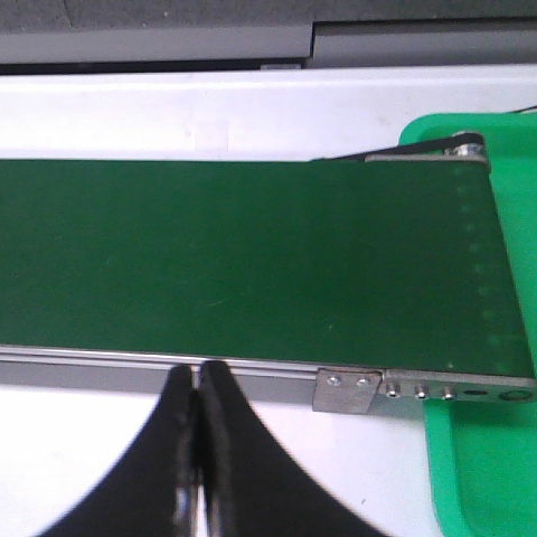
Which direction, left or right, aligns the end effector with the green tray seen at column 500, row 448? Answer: right
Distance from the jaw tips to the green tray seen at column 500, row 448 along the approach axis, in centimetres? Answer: 17.4
